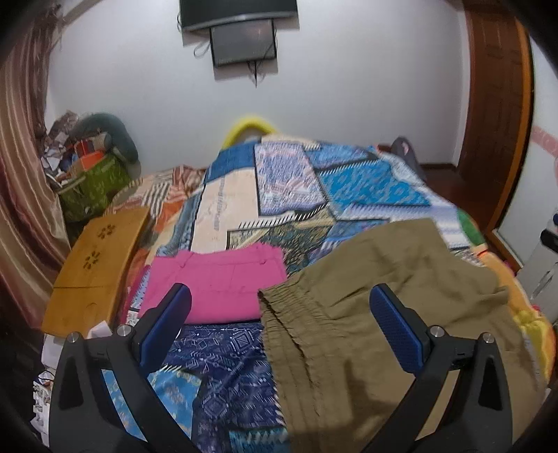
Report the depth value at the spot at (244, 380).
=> Approx. 20.7cm.
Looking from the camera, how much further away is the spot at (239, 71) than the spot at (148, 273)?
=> Approx. 74.1cm.
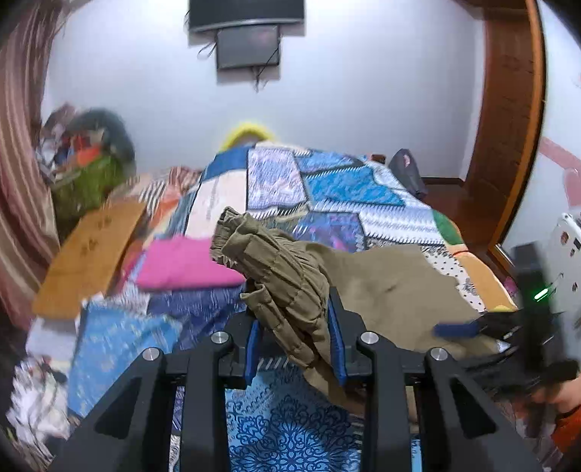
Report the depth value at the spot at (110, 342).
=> Approx. 23.8cm.
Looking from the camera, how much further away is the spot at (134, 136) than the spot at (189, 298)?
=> Approx. 97.6cm.
